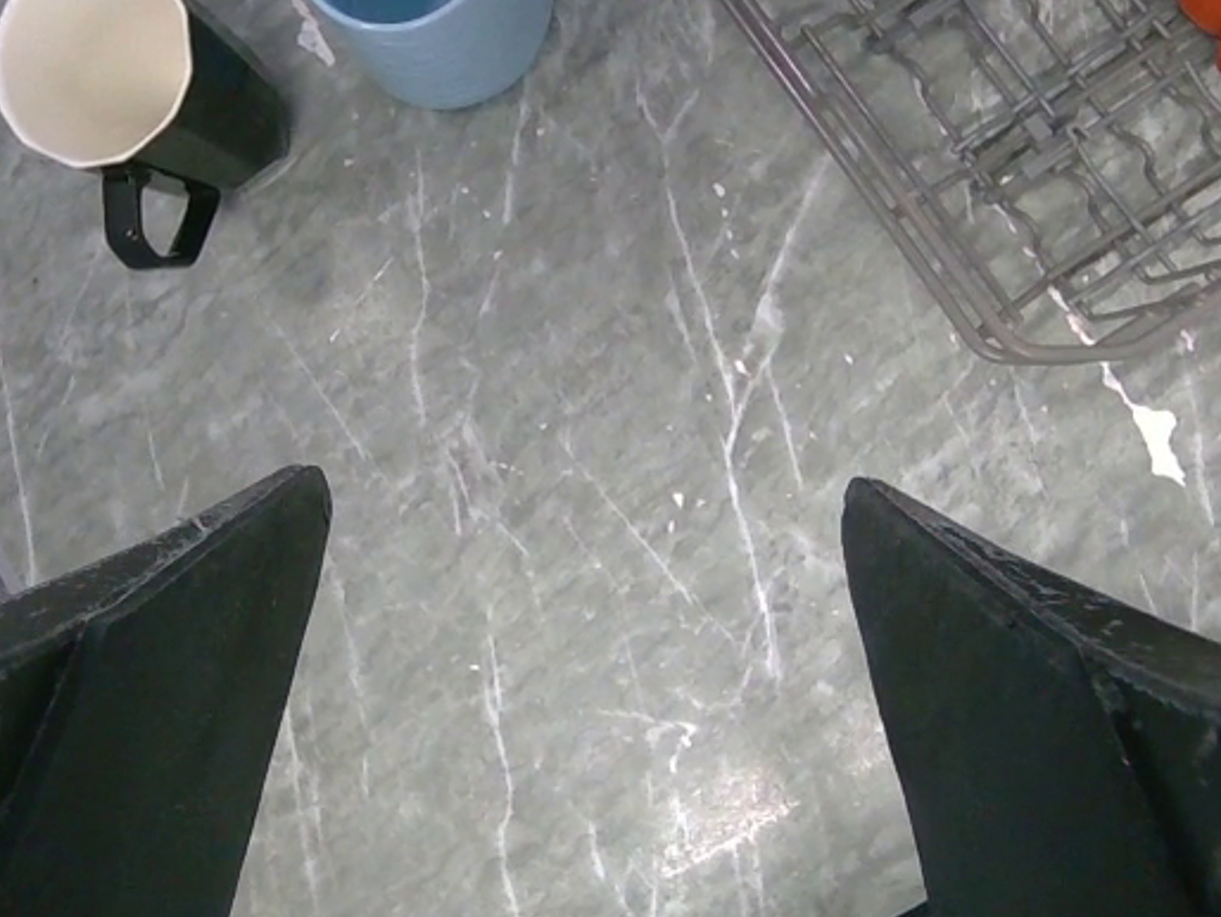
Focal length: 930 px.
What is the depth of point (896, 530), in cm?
12.8
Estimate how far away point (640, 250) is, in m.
0.437
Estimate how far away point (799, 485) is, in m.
0.425
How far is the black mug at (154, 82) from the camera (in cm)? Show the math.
Real size ≈ 7.9 cm
Opposite edges: (62, 160), (219, 29)
Size in the image = √((219 - 62)² + (160 - 29)²) = 204 px
Depth = focal length · real size / size in the image = 930 · 7.9 / 204 = 36.0 cm
